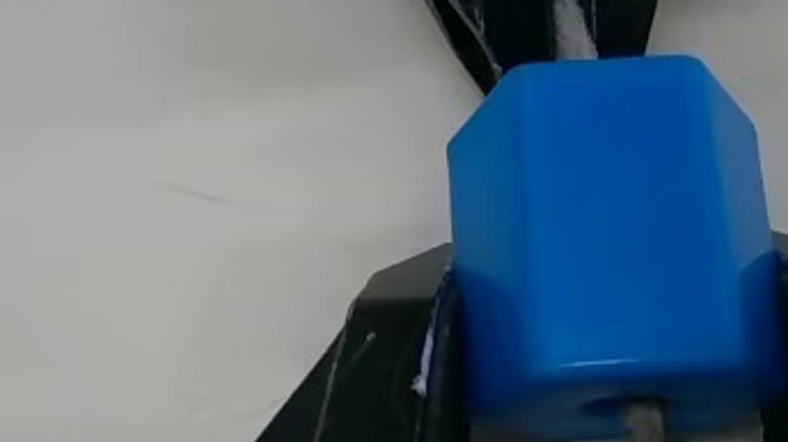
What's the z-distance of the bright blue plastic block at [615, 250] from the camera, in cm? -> 7.5 centimeters
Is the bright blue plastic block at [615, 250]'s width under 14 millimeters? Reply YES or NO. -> NO
